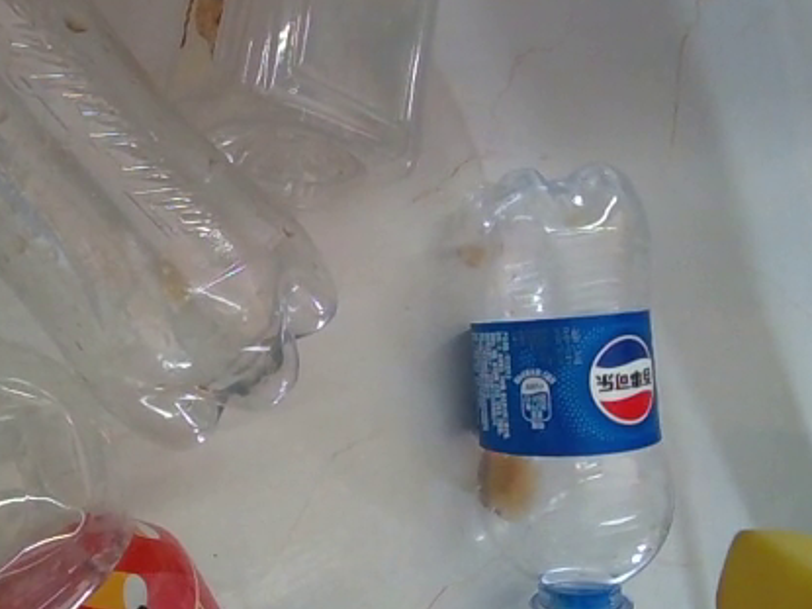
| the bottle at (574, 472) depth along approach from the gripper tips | 11.5 cm |
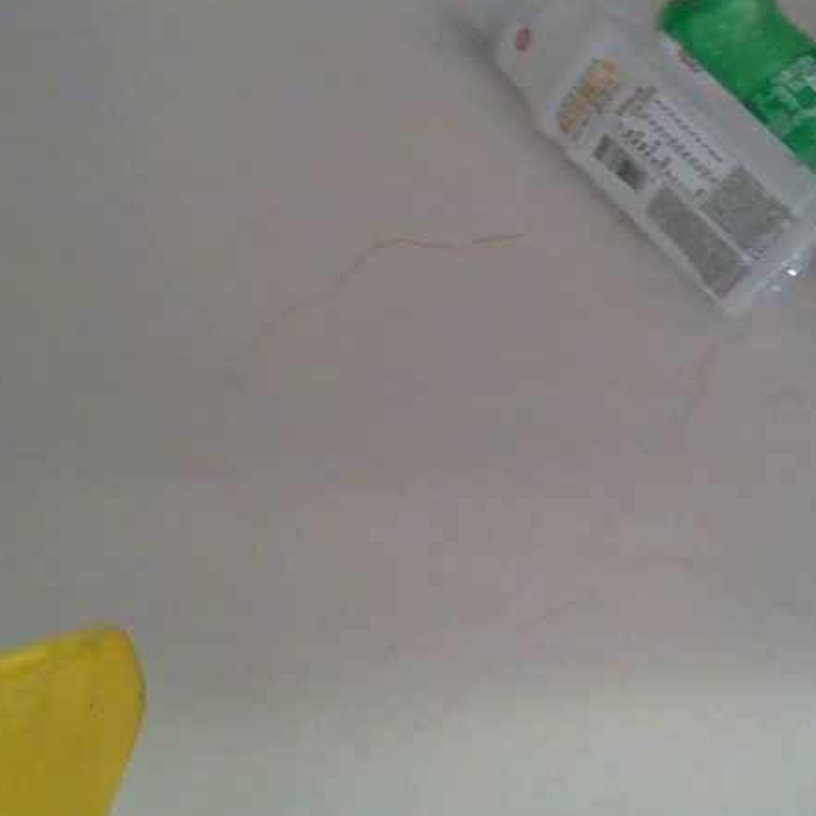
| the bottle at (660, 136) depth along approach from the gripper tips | 25.1 cm |
